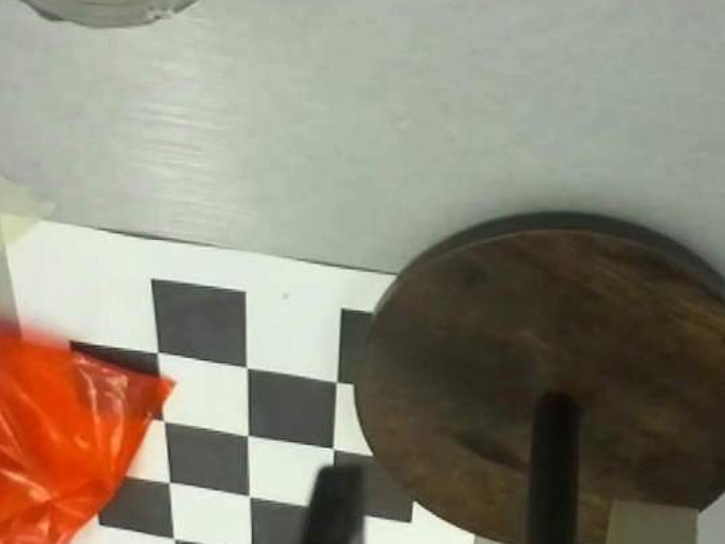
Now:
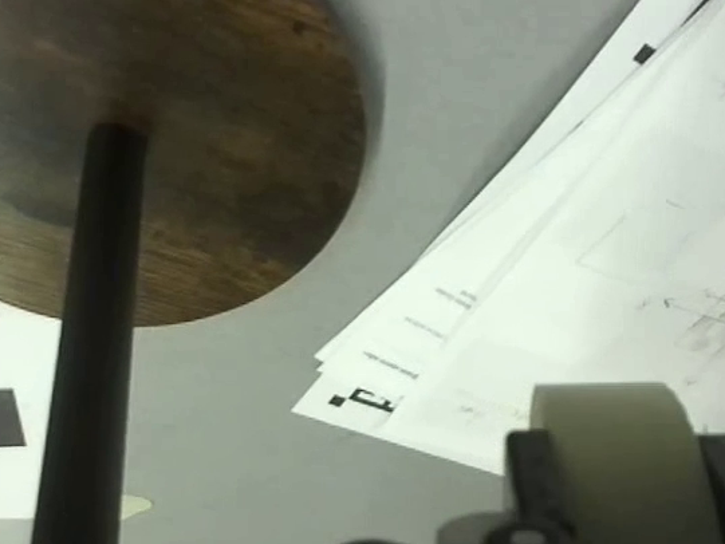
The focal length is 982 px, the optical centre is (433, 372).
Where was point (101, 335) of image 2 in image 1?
out of view
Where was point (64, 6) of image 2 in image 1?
[549, 309]
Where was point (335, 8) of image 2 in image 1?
out of view
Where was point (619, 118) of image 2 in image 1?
out of view
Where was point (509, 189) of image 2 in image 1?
out of view
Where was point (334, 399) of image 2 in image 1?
out of view
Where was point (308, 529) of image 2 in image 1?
out of view
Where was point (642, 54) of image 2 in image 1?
out of view
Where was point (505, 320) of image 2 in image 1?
out of view
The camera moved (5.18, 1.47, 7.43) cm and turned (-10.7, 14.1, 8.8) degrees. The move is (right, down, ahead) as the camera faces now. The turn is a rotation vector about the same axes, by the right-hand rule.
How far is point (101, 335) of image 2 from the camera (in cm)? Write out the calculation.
Match in image 1: out of view, so can't triangulate
Estimated depth: about 25.7 cm
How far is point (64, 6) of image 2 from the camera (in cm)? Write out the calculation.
Match in image 1: (549, 309)
Lens distortion: small
With the camera's turn undone = (549, 309) rotated by (10.7, -14.1, -8.8) degrees = (280, 121)
Disparity in x = 280 - 64 = 216 px
Pixels from centre = 280 - 433 = -153 px
Depth = (focal length * move right - pixels from centre * move ahead) / disparity = (982 * 5.18 - (-153) * 7.43) / 216 = (5086.76 - (-1136.79)) / 216 = 6223.55 / 216 = 28.8 cm
